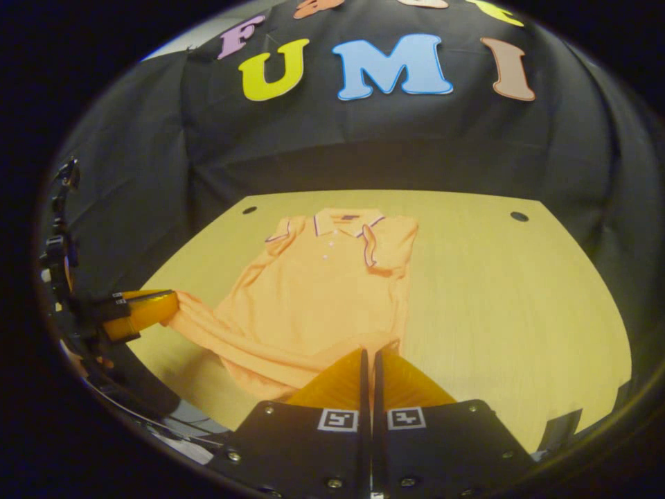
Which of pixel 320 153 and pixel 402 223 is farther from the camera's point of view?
pixel 320 153

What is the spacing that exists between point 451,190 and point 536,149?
35.2 cm

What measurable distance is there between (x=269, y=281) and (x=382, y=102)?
2.052 ft

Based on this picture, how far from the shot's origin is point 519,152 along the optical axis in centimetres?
42.6

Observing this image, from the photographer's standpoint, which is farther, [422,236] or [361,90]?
[361,90]

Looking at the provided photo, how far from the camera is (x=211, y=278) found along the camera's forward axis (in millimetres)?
445

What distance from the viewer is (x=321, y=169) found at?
0.724 metres

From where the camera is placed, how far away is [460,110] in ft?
1.429

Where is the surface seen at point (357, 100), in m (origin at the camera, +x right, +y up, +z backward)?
(0.052, 0.520, -0.535)

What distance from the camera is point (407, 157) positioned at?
0.595 metres

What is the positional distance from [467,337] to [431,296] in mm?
94

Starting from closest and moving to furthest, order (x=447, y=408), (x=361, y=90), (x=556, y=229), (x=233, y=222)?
(x=447, y=408) → (x=556, y=229) → (x=361, y=90) → (x=233, y=222)

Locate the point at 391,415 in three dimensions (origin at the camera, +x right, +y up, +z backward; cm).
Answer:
(1.9, -7.3, -6.1)

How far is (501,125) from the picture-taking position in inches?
15.90

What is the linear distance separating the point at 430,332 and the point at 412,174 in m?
0.550

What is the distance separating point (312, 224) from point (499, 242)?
1.443 feet

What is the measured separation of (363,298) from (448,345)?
0.492ft

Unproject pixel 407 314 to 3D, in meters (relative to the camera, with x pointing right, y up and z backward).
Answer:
(0.105, -0.107, -0.291)

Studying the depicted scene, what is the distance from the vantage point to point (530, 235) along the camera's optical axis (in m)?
0.357

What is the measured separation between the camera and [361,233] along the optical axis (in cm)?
48.0

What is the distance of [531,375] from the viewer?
14.7 centimetres

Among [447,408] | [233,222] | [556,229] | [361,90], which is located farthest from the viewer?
[233,222]

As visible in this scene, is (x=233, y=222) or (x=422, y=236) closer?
(x=422, y=236)
